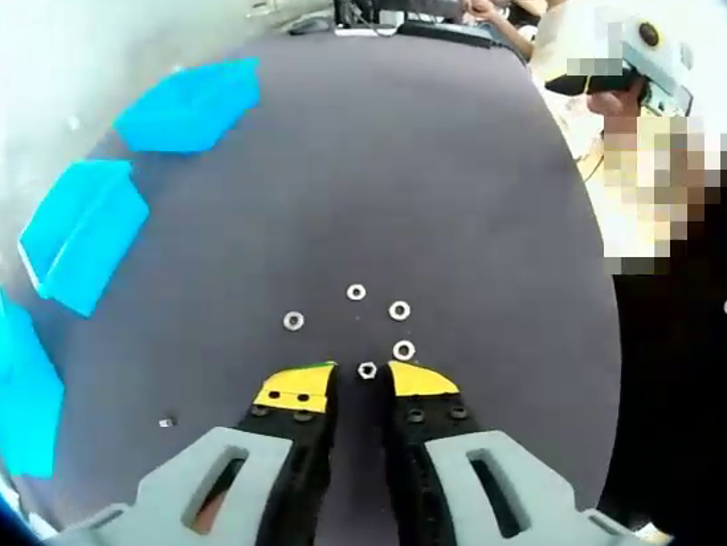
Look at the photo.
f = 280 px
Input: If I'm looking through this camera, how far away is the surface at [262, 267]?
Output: Roughly 157 mm.
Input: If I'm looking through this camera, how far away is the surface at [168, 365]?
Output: Roughly 126 mm.
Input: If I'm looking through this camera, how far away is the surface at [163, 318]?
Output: Roughly 139 mm.
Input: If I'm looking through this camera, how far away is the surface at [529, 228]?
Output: Roughly 168 mm.
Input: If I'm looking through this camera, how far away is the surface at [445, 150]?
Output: Roughly 207 mm.
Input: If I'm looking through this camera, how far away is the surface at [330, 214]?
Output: Roughly 175 mm.
